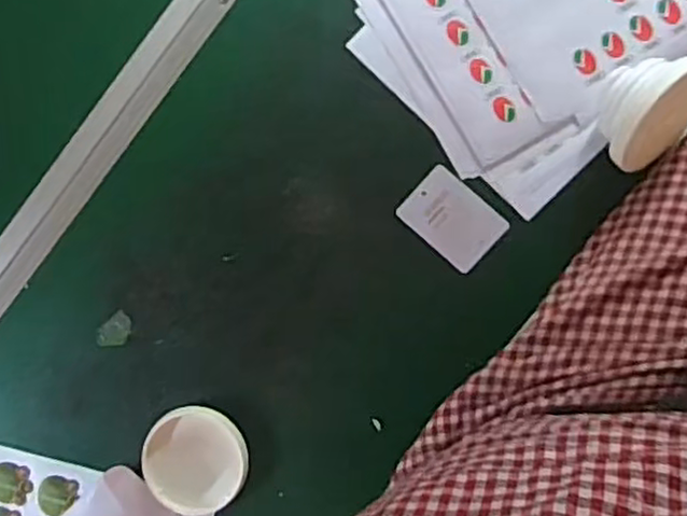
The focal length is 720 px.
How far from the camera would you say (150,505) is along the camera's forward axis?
0.54 meters

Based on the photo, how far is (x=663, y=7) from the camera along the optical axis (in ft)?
1.77

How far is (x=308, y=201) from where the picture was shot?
550 mm

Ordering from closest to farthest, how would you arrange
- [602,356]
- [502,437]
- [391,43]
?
[502,437] < [602,356] < [391,43]

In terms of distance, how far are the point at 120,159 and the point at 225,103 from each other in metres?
0.10

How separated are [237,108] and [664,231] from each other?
0.31m

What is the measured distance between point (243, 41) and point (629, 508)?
406 mm

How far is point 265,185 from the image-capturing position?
1.795ft

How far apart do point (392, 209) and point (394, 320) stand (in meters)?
0.08

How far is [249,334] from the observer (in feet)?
1.82

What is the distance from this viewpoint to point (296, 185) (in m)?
0.55

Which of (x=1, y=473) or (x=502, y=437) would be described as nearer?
(x=502, y=437)

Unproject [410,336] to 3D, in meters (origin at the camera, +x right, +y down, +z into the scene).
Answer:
(0.049, 0.059, 0.552)

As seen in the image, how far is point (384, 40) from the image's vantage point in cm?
54.7

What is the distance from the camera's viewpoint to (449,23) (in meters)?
0.54

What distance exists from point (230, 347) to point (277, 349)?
36mm

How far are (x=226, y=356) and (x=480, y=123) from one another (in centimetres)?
25.9

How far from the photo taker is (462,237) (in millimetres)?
549

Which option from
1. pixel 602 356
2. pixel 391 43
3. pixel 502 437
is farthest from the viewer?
pixel 391 43

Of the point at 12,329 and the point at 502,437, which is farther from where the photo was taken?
the point at 12,329

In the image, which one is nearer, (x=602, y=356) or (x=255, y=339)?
(x=602, y=356)

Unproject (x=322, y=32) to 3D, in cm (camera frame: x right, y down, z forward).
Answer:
(-1.8, -17.0, 54.9)

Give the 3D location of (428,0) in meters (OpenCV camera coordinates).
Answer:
(0.060, -0.189, 0.542)
